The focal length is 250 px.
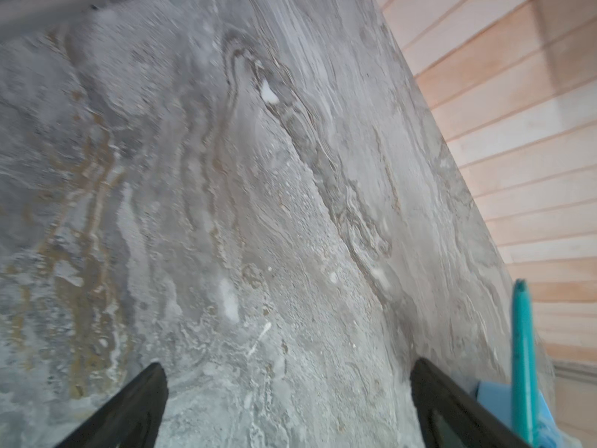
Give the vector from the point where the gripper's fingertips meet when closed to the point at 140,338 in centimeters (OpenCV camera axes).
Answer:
(-9.4, 1.4, 5.9)

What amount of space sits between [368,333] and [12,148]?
0.31 meters

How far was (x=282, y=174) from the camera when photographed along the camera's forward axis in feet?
0.79

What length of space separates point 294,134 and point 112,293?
0.650ft

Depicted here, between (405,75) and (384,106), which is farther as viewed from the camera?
(405,75)

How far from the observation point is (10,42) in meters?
0.14

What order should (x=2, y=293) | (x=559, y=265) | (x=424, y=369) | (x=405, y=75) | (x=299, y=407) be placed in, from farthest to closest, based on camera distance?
(x=559, y=265), (x=405, y=75), (x=299, y=407), (x=2, y=293), (x=424, y=369)

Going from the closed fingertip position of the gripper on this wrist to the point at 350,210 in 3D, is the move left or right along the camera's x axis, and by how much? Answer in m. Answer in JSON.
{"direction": "right", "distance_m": 0.063}

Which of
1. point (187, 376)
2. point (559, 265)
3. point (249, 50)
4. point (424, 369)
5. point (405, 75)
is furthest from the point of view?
point (559, 265)

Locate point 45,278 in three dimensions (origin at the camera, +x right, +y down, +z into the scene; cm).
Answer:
(-13.7, 2.8, 12.9)

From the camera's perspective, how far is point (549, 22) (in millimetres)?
372

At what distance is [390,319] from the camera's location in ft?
1.01

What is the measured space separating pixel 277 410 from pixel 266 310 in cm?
7.5

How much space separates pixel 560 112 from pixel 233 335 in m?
0.58

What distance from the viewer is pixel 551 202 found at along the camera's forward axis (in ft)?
1.68

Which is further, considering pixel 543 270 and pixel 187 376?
pixel 543 270

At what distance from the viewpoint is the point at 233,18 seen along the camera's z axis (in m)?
0.23

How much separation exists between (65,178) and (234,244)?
11.0 centimetres

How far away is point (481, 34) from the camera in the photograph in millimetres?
409

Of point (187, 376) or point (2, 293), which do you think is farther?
point (187, 376)

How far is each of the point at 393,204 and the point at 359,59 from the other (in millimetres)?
191

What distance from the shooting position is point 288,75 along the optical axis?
0.872 feet

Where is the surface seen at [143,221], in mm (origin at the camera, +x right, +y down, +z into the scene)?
(-103, -1, 163)

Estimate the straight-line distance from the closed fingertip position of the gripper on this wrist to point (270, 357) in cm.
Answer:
12.2

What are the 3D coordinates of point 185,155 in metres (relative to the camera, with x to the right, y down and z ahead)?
(-0.085, -0.047, 0.186)

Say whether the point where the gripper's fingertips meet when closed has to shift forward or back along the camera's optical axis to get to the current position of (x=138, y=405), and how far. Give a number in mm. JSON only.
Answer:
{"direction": "back", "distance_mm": 20}

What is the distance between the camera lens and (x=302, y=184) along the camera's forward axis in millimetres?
254
